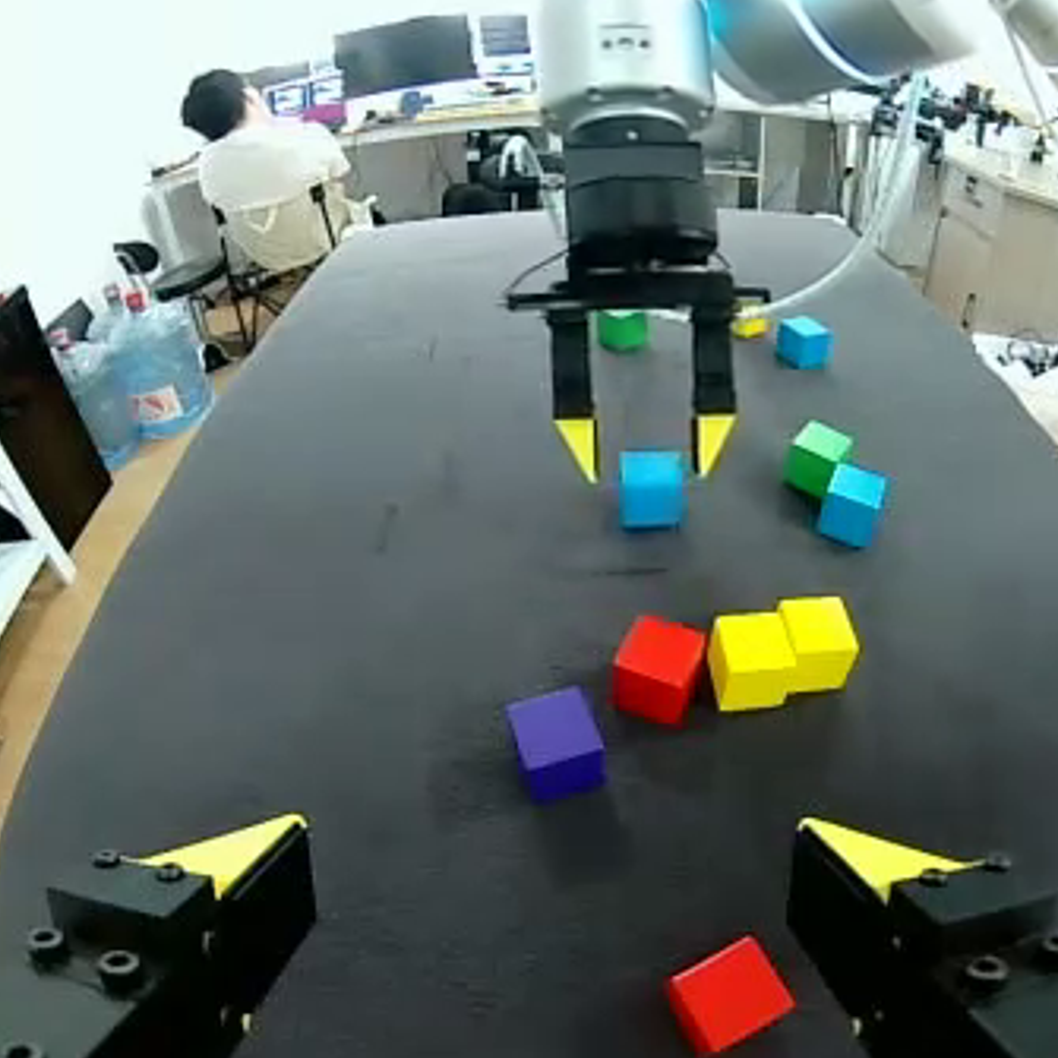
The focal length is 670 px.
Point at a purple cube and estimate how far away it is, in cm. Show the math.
Pixel: (557, 743)
Opposite edges: (545, 697), (572, 794)
Apparent size = √((572 − 545)² + (794 − 697)²) = 101 px
Real size ≈ 4.0 cm
Distance from the camera = focal length × real size / apparent size = 670 × 4.0 / 101 = 26.5 cm
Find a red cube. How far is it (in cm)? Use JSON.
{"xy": [731, 996], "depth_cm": 17.5}
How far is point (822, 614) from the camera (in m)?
0.277
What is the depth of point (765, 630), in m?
0.273
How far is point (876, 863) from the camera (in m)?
0.083
